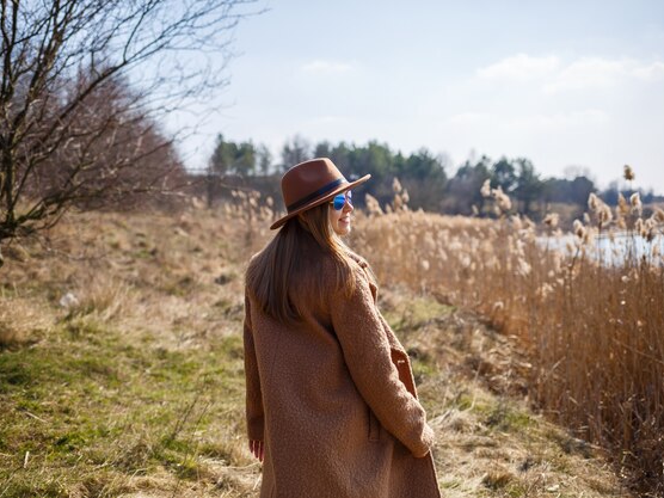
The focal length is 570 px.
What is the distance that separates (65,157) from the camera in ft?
16.0

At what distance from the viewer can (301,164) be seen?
2.00m

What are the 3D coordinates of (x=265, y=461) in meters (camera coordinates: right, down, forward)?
(-0.25, 0.80, 2.16)

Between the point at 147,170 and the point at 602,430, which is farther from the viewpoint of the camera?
the point at 147,170

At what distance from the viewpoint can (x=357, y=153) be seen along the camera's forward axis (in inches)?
1650

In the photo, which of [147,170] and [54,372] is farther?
[147,170]

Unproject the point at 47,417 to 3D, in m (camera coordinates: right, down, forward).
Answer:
(-1.73, 1.02, 3.48)

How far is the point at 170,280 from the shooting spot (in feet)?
27.0

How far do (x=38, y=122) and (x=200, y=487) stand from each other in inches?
116

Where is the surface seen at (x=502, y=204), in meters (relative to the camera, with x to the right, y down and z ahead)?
(2.10, -0.54, 7.10)

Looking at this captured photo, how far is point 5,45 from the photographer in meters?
3.87

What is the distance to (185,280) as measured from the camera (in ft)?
27.5

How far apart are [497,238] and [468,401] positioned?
4.19 meters

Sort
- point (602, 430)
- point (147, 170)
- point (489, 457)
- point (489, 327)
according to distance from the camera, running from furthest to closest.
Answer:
point (489, 327) > point (147, 170) > point (602, 430) > point (489, 457)

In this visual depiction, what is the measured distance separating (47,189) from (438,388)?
12.9 feet

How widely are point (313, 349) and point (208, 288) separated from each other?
6370 millimetres

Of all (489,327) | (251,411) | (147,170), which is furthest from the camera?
(489,327)

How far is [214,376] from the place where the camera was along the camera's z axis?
4725 millimetres

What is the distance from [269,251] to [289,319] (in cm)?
25

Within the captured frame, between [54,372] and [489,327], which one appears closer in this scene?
[54,372]

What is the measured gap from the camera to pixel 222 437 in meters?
3.60

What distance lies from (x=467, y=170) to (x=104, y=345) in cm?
4166

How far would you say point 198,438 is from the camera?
352 centimetres
